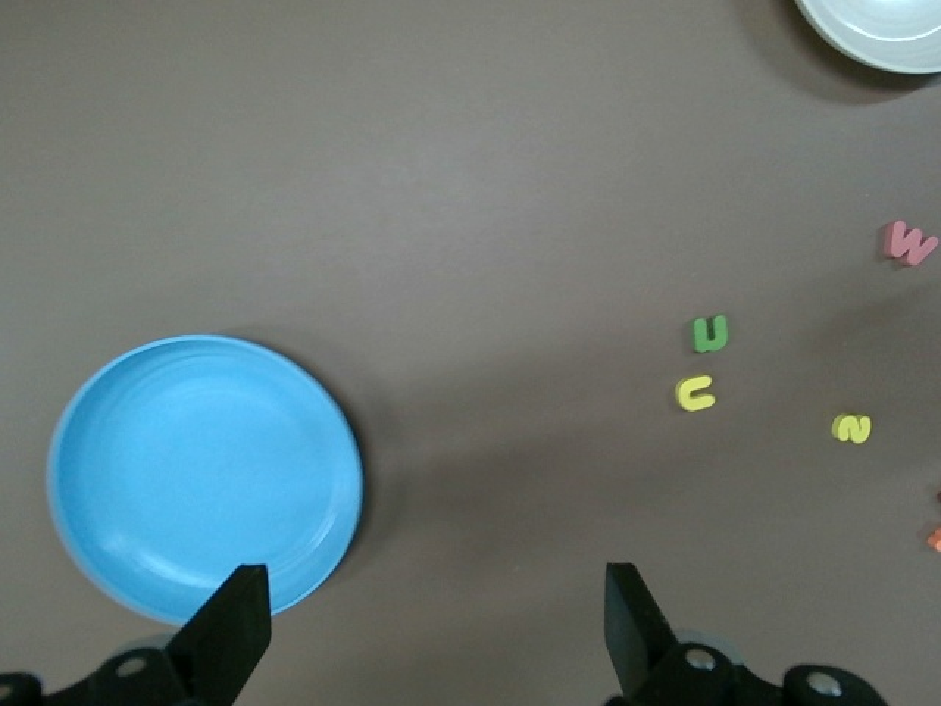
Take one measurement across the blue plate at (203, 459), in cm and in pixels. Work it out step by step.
Real size ≈ 19.7 cm
Edges: (49, 494), (359, 460)
Size in the image = √((359 - 49)² + (494 - 460)²) = 312 px
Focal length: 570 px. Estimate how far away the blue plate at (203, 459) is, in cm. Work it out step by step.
Distance = focal length × real size / size in the image = 570 × 19.7 / 312 = 36.0 cm
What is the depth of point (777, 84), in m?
0.383
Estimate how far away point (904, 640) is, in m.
0.444
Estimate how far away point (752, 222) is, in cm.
39.5
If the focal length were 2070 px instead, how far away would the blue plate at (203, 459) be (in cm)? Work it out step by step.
Distance = focal length × real size / size in the image = 2070 × 19.7 / 312 = 130.7 cm
